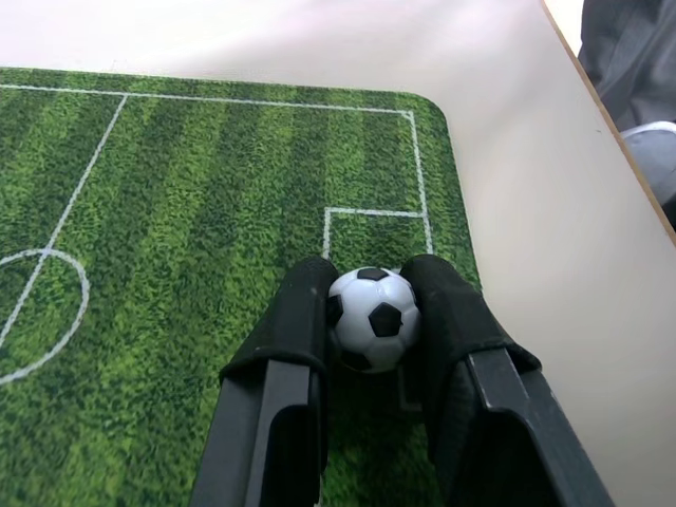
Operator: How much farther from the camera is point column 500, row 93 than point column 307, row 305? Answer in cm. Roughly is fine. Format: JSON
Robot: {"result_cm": 9}
